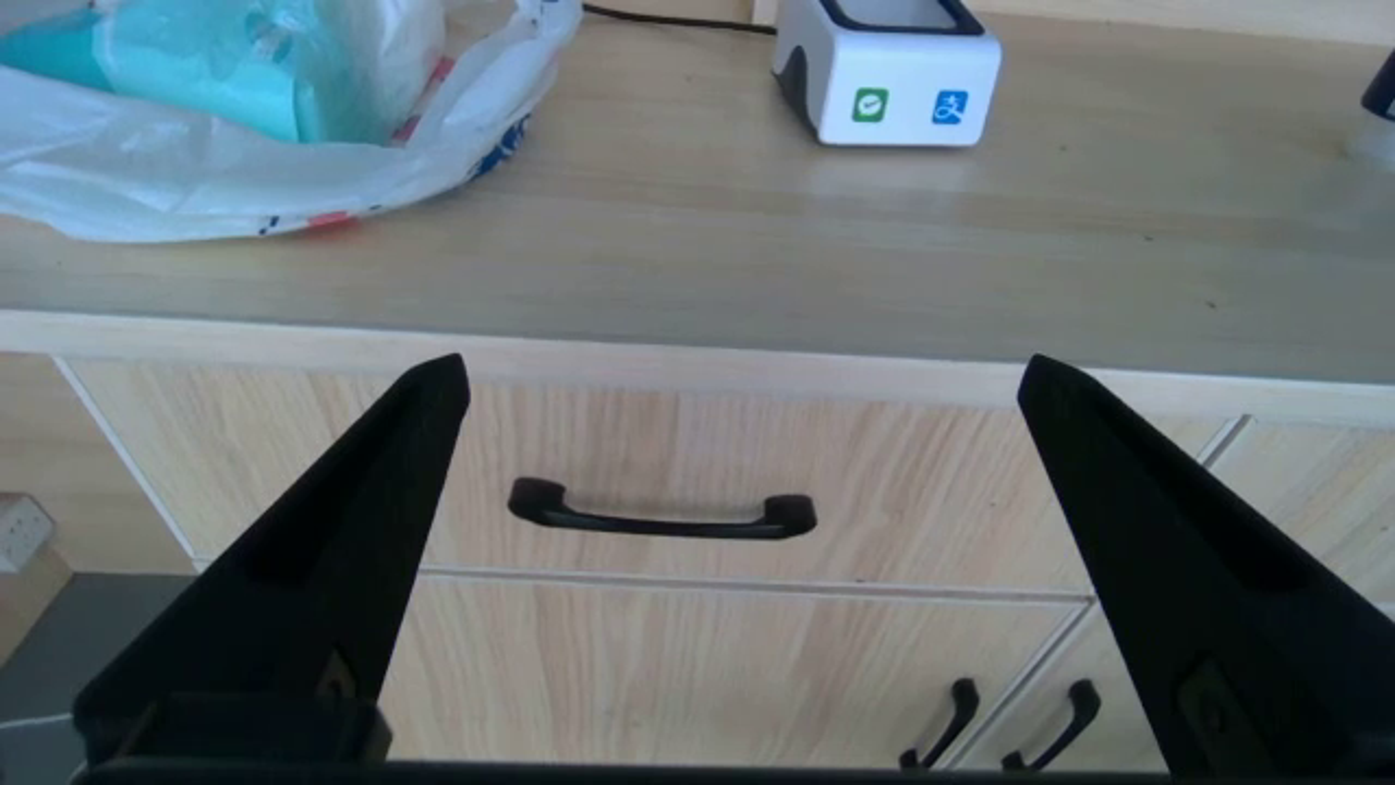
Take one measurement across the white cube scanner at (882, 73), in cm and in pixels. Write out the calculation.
Actual span ≈ 12.5 cm
Edge pixels: (774, 73), (997, 73)
Apparent span = 997 − 774 = 223 px
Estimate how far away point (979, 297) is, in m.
0.287
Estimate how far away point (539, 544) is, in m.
0.333
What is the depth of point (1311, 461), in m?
0.300
